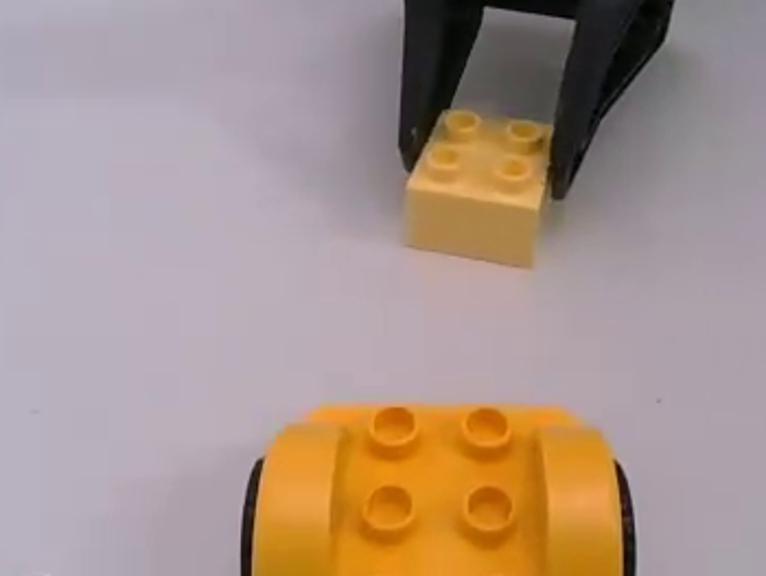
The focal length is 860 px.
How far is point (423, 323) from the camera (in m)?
0.200
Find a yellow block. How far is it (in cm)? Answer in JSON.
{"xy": [476, 191], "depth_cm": 20.1}
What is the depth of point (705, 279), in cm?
21.5
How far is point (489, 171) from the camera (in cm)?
20.6
